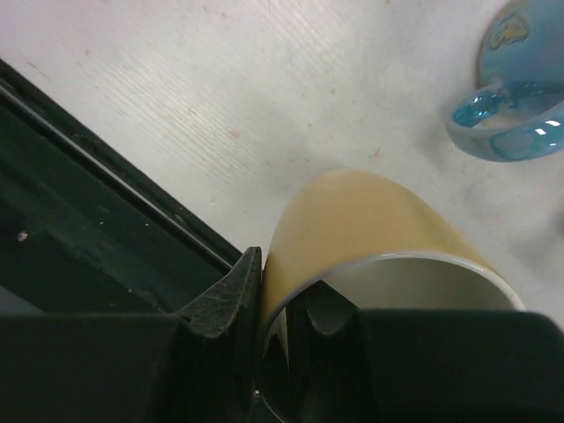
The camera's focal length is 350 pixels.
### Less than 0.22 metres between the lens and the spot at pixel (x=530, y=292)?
No

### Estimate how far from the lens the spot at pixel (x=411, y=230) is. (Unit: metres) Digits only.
0.103

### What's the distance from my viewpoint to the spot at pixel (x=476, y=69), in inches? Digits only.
8.9

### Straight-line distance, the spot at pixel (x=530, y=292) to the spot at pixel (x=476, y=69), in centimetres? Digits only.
19.3

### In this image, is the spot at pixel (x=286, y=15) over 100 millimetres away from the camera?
Yes

